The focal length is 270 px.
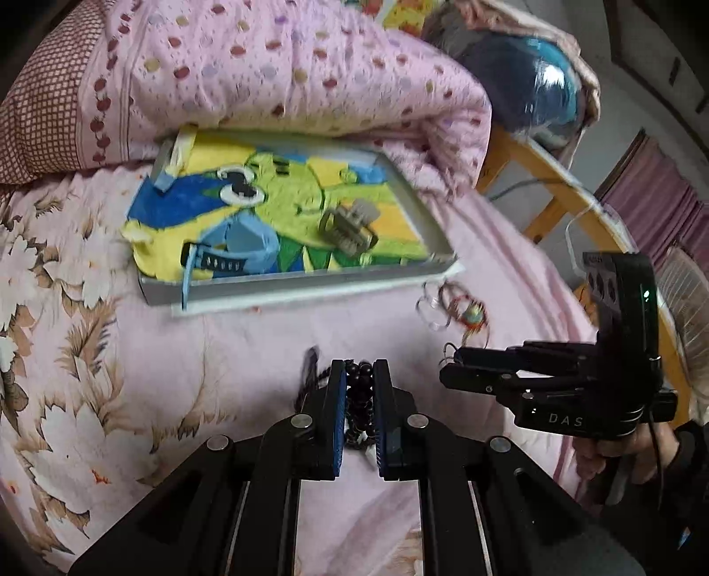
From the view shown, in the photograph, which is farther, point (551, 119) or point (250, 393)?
point (551, 119)

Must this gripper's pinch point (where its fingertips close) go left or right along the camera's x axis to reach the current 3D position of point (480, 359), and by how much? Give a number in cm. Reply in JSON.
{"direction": "right", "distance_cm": 8.0}

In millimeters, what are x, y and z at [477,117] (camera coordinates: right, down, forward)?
(221, -328, 377)

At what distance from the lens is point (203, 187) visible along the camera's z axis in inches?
10.27

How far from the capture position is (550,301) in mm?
421

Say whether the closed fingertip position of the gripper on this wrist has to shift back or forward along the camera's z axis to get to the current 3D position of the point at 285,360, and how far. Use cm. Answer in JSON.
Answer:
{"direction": "forward", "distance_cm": 6.6}

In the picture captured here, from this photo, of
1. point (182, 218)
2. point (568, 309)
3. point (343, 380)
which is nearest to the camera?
point (343, 380)

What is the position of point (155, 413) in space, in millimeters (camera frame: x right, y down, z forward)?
(-130, 74, 130)

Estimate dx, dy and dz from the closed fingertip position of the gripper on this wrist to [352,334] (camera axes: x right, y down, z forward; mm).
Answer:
(-2, -4, 107)

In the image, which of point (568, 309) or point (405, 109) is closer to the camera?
point (405, 109)

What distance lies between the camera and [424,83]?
295 millimetres

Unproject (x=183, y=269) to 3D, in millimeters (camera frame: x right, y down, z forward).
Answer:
(-148, -25, 199)

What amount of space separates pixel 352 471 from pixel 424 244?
30.1cm

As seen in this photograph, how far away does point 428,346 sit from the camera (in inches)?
10.46

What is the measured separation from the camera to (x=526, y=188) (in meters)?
0.500

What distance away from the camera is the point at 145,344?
0.496 ft

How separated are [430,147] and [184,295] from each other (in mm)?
504

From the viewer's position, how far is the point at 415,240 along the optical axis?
36.3cm

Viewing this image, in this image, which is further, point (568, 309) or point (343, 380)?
point (568, 309)

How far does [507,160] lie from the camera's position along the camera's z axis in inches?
20.09

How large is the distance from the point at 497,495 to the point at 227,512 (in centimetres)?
6.2

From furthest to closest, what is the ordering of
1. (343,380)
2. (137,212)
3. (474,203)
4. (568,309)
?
(474,203) > (568,309) > (137,212) > (343,380)

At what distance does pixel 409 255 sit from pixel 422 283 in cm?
4.0

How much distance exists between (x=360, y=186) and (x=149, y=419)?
15.11 inches

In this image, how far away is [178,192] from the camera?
24.0cm

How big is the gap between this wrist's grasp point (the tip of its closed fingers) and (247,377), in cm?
9.1

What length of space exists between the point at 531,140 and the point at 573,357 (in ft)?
1.927
